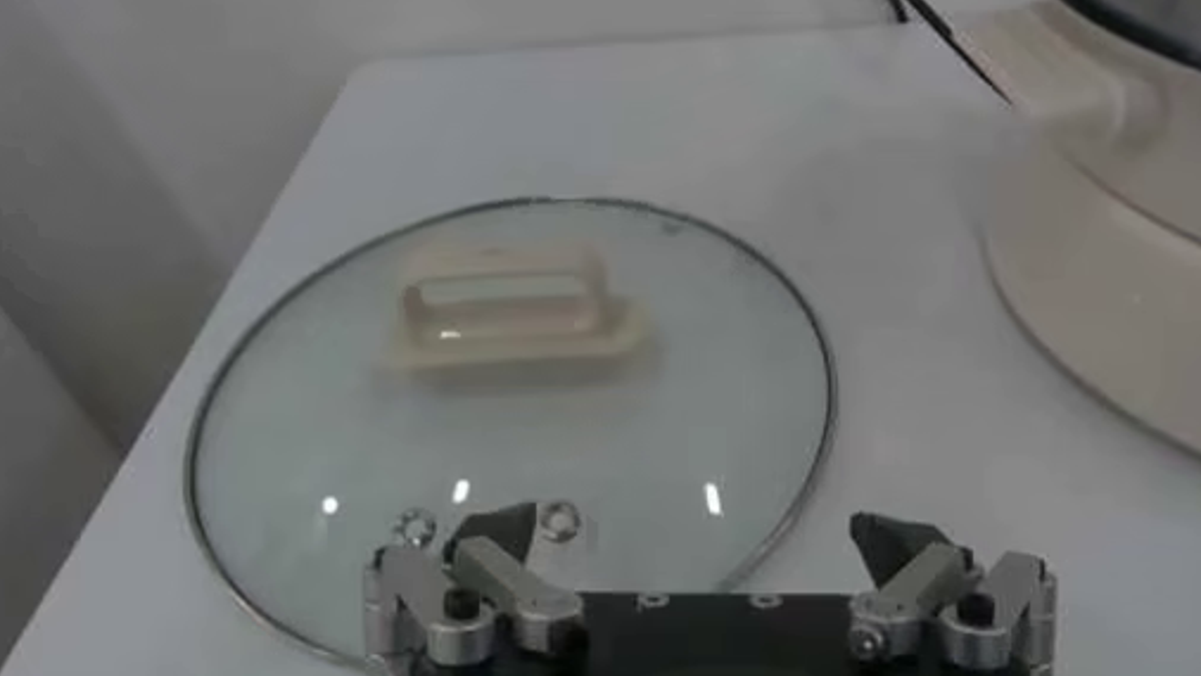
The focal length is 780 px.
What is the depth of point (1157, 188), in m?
0.260
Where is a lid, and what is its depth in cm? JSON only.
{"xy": [563, 354], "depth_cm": 31.3}
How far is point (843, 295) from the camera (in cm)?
37.8
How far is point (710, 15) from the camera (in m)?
0.612
